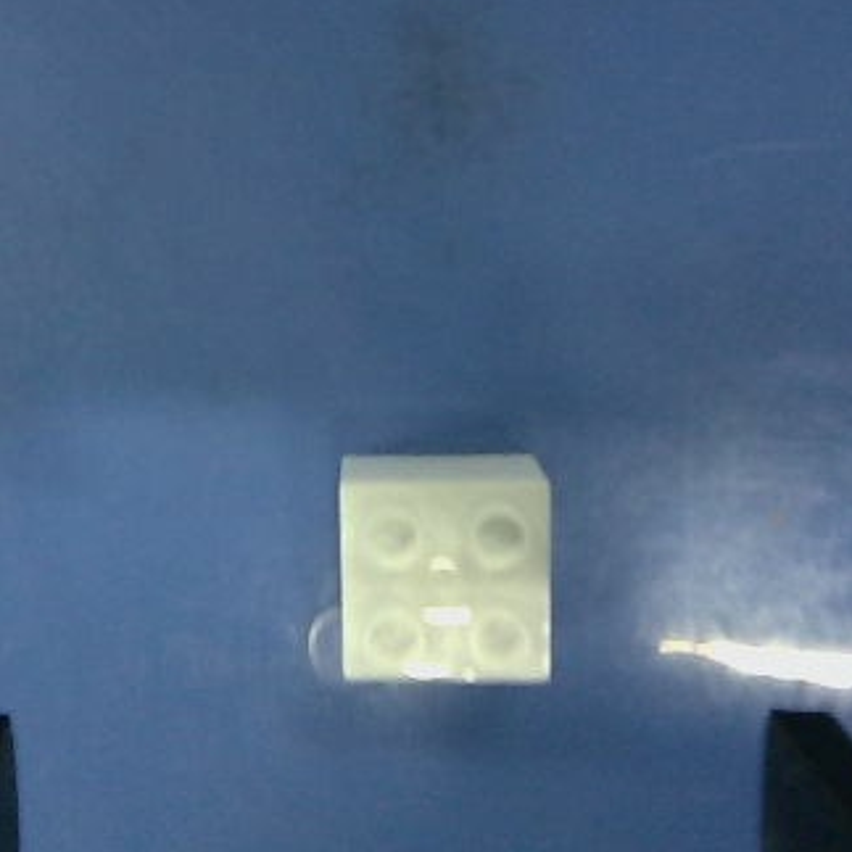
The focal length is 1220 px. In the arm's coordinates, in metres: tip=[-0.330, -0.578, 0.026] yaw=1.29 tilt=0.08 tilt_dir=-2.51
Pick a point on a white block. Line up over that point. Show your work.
White block: at (441, 534)
Where the gripper would land: (393, 667)
Offset right in the picture ~ 0.008 m
Offset up in the picture ~ 0.021 m
Picture right, in the arm's axes = (cos(yaw), sin(yaw)) = (cos(1.29), sin(1.29)) = (0.277, 0.961)
Picture up, in the arm's axes = (-sin(yaw), cos(yaw)) = (-0.961, 0.277)
Move = offset right * picture right + offset up * picture up = 0.008 * (0.277, 0.961) + 0.021 * (-0.961, 0.277) = (-0.018, 0.014) m
Goal = tip + move = (-0.330, -0.578) + (-0.018, 0.014) = (-0.348, -0.564) m
Length of the move = sqrt((-0.018)**2 + 0.014**2) = 0.023 m
Lined up already (within 0.02 m)? 0.023 >= 0.02, so no
